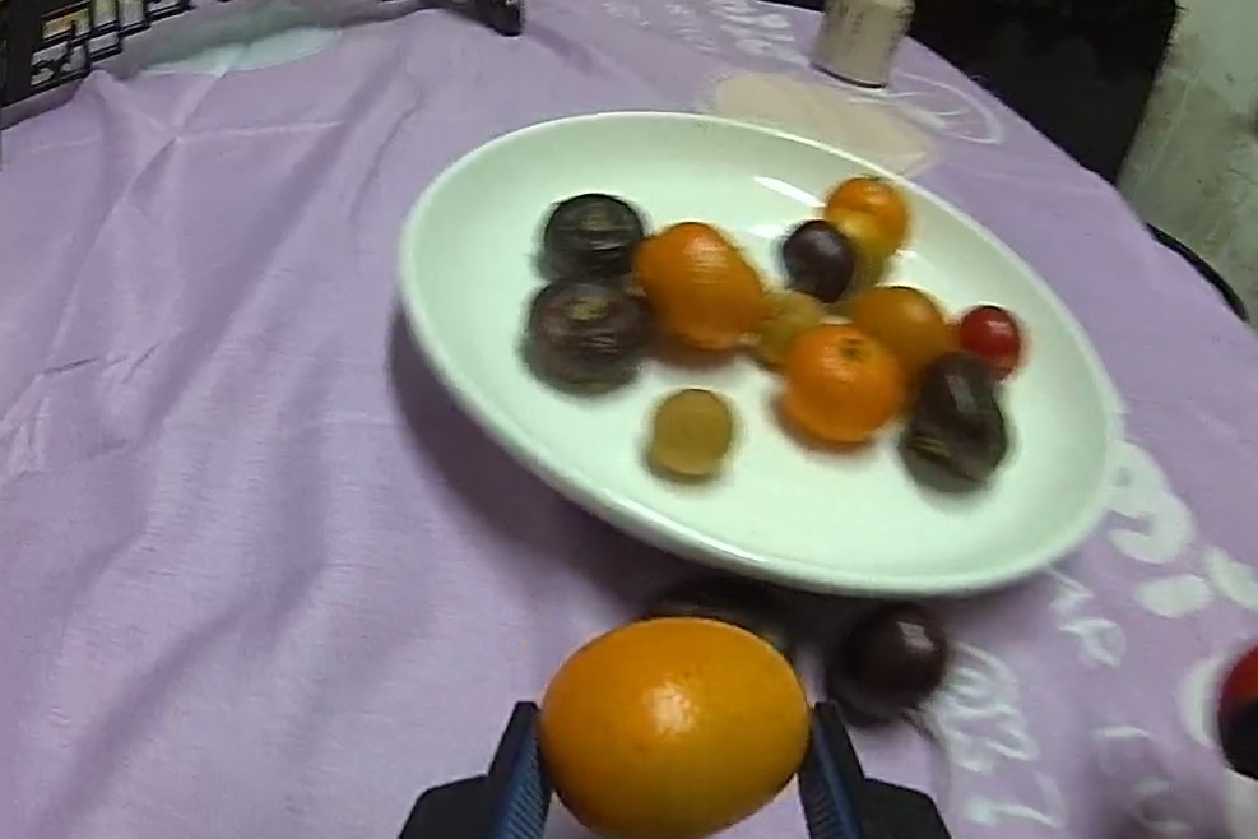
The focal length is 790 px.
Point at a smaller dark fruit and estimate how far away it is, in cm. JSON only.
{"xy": [816, 255], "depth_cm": 25.3}
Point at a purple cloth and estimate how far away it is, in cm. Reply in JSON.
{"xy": [94, 560], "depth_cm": 16.6}
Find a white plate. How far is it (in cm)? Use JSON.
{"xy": [795, 514], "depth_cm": 22.2}
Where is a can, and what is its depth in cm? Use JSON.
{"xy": [866, 19], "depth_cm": 49.8}
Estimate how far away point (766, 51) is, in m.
0.55
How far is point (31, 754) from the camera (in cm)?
13.0
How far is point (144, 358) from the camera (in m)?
0.21
